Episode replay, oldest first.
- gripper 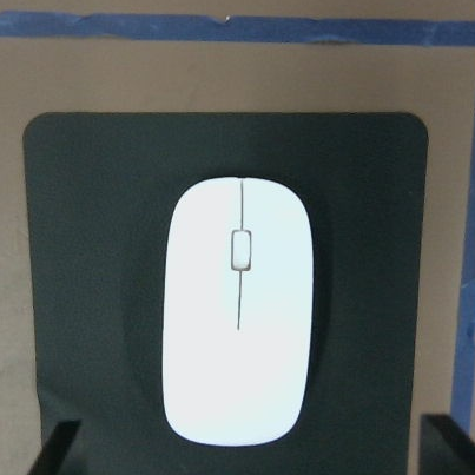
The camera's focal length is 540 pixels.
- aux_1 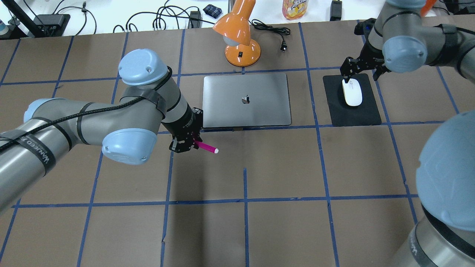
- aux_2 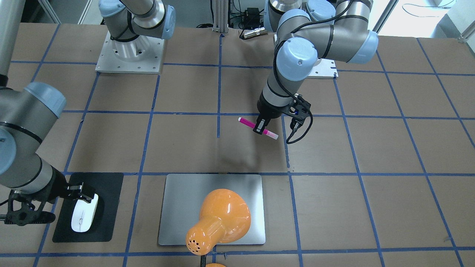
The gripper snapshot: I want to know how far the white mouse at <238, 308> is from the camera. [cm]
21.5 cm

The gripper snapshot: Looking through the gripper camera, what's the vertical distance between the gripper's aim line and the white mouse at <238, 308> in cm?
2.3 cm up

